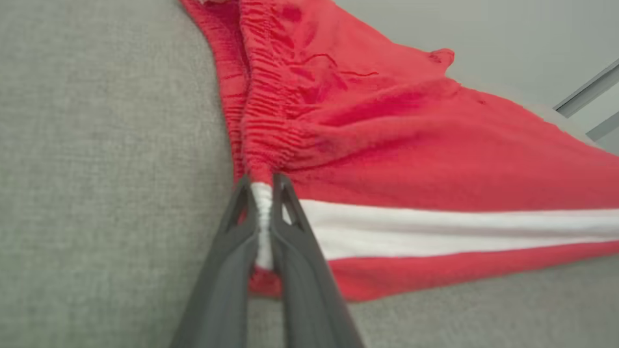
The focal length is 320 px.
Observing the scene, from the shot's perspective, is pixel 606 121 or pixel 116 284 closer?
pixel 116 284

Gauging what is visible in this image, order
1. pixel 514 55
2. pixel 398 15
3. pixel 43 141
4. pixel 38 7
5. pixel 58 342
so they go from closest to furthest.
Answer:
pixel 58 342
pixel 43 141
pixel 38 7
pixel 398 15
pixel 514 55

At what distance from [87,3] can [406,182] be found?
0.176 metres

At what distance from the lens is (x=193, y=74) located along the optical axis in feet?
0.476

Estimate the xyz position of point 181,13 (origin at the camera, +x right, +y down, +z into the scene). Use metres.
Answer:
(-0.075, -0.094, 0.175)

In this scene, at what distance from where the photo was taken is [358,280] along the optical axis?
0.117m

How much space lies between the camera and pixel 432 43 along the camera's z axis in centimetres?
70.1

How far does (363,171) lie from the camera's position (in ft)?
0.446

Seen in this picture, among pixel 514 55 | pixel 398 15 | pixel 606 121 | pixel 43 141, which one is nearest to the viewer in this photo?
pixel 43 141

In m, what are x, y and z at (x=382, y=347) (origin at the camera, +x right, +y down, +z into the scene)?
(0.024, 0.058, 0.110)

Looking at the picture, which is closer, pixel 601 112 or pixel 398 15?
pixel 398 15

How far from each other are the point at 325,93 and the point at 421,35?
611 millimetres

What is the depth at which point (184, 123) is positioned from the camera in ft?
0.408

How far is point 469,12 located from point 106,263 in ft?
2.537

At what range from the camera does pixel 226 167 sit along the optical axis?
0.122 meters

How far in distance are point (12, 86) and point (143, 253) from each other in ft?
0.259

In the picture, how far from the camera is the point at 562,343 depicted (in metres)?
0.158

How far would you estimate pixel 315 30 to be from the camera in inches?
7.66

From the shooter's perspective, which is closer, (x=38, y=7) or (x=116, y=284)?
(x=116, y=284)

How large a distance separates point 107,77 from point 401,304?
0.147 metres

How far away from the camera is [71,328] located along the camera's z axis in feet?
0.234

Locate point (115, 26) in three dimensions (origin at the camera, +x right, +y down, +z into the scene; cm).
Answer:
(-9.4, -7.2, 14.1)

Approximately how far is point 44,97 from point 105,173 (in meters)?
0.040
